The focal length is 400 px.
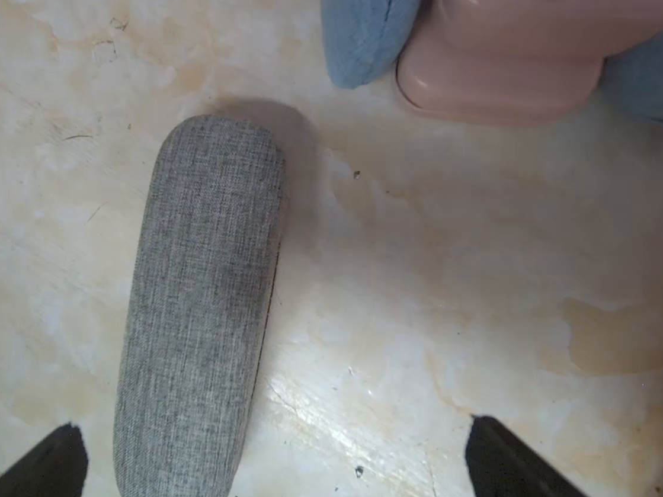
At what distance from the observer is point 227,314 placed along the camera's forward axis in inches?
6.07

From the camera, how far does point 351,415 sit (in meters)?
0.188

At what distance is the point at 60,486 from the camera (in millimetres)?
81

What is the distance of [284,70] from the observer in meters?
0.184

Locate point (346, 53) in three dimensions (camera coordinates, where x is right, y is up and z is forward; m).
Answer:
(0.005, 0.065, 0.139)

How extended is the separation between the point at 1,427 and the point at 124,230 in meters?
0.123

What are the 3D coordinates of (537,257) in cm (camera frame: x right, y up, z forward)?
(8.5, -0.3, 18.2)

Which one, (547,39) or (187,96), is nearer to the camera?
(547,39)

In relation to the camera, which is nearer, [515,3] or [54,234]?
[515,3]

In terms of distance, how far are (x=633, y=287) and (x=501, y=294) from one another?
0.049 meters

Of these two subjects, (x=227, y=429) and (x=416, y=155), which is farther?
(x=416, y=155)

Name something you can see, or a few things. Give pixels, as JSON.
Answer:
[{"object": "grey glasses case", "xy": [202, 321]}]

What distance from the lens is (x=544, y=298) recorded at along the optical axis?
18.2 centimetres

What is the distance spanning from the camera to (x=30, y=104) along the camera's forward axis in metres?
0.191

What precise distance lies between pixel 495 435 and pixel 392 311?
0.099 m

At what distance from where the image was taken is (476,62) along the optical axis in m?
0.146

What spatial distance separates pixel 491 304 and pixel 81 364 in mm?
200

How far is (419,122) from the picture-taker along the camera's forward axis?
182mm
